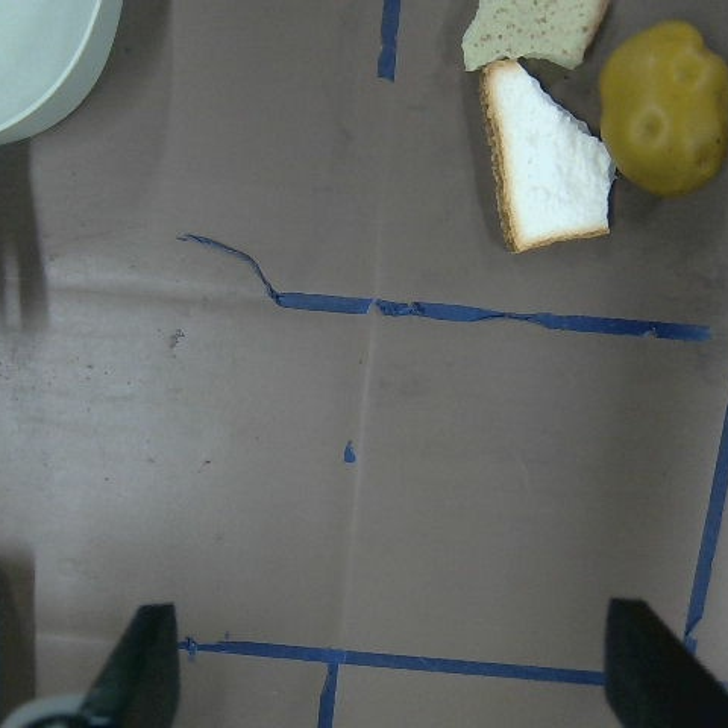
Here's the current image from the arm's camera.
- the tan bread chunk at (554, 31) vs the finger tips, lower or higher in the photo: Higher
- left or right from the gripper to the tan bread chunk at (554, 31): Right
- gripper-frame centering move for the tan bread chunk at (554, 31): Right 4.4 inches, up 8.6 inches
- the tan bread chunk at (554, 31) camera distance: 15.8 inches
